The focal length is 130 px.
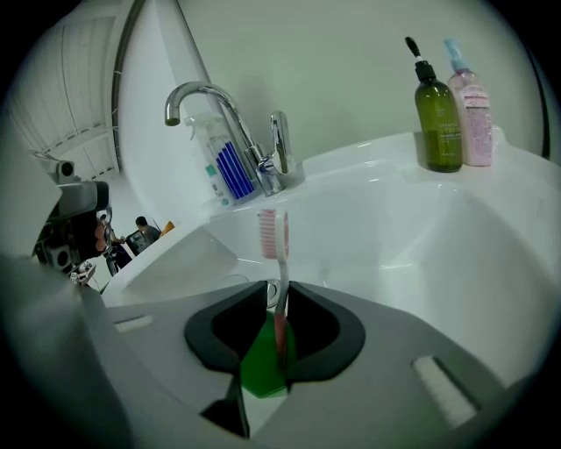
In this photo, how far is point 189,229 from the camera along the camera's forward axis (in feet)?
1.380

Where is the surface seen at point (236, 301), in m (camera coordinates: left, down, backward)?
(0.026, 0.048, -0.070)

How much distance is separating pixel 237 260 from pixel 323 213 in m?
0.294

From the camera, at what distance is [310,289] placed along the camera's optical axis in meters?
0.084

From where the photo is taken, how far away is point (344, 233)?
192 mm

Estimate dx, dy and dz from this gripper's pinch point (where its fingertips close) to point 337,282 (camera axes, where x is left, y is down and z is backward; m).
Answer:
(-0.104, 0.052, -0.092)

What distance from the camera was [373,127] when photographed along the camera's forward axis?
302mm

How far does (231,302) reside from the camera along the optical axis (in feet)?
0.221

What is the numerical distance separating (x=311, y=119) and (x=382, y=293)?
48.5 centimetres

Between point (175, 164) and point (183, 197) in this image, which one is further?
point (183, 197)

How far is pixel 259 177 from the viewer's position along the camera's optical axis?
27.2 centimetres

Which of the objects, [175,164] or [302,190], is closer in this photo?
[302,190]

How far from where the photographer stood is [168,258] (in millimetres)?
320

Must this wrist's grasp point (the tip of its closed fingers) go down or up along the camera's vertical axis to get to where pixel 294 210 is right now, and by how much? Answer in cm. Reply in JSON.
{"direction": "up", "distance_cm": 7.0}

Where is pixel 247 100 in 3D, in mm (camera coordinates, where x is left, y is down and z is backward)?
(124, -460, -399)

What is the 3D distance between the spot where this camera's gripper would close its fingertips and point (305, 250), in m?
0.145

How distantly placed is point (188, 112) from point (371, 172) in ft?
2.000

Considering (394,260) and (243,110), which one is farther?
(243,110)

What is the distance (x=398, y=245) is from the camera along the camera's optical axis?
15.1cm

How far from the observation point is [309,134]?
39.5 centimetres

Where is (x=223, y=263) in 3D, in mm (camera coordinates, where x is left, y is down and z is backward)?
(180, 139, -395)

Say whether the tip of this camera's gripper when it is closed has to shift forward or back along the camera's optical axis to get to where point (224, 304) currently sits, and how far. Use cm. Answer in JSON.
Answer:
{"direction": "back", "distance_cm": 4.2}

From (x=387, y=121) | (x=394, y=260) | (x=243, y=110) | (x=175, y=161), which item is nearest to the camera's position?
(x=394, y=260)

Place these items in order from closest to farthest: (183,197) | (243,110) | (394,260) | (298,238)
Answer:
(394,260)
(298,238)
(243,110)
(183,197)

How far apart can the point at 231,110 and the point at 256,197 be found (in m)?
0.200

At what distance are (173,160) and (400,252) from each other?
0.891 meters

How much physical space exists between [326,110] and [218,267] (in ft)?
1.989
